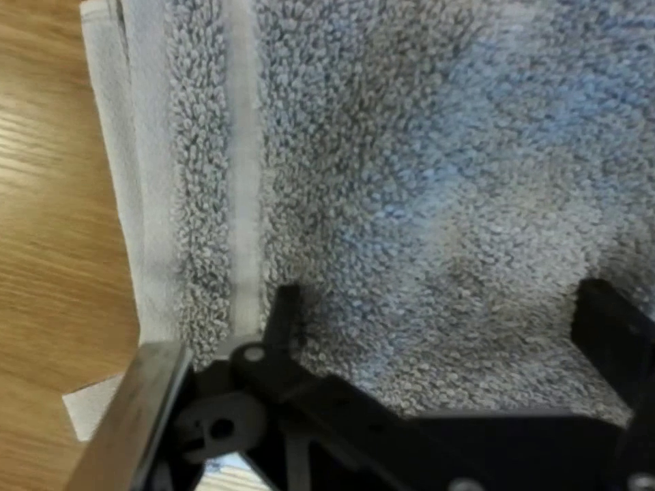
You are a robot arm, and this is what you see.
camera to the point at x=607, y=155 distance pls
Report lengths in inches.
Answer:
5.4
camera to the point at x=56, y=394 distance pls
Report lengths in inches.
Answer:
7.9
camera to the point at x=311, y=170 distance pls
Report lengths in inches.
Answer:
5.8
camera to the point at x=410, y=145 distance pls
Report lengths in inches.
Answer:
5.5
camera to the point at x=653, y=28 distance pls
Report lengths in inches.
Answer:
4.9
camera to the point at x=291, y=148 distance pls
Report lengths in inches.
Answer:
5.8
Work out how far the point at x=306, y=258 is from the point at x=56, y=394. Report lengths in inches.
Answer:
4.8
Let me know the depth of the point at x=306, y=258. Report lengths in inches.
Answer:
6.2
